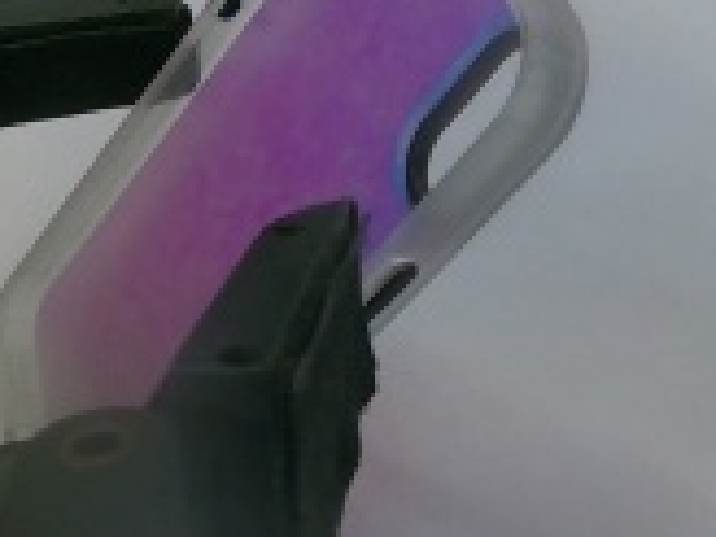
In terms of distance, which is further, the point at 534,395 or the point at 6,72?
the point at 534,395

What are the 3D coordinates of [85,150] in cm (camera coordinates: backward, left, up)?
(-36.0, 9.7, 4.3)

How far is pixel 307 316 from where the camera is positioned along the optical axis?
0.273 ft

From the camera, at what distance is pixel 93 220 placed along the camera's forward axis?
20.8cm

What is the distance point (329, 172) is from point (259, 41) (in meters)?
0.04

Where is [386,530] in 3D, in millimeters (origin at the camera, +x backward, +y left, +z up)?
(-236, -8, -64)

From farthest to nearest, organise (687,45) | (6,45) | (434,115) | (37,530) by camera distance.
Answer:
(687,45)
(6,45)
(434,115)
(37,530)

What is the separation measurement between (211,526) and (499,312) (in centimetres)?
18.7

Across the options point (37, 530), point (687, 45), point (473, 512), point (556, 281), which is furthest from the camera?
point (687, 45)

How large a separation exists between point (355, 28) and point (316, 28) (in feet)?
0.04

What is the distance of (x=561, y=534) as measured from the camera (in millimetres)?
220

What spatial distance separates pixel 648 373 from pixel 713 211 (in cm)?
5.2

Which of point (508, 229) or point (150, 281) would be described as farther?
point (508, 229)

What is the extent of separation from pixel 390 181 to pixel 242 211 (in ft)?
0.13

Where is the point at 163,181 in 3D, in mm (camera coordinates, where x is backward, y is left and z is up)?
(-187, 36, 17)

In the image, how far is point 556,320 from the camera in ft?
0.82

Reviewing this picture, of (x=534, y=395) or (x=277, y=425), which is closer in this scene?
(x=277, y=425)

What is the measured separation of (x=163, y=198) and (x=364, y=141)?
6.4 centimetres

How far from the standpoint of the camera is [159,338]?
0.591 ft

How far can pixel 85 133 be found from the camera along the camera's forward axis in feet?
1.20

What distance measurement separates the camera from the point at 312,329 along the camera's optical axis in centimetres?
8.2

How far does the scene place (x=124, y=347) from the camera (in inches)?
7.55

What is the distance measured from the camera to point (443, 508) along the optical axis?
9.21 inches
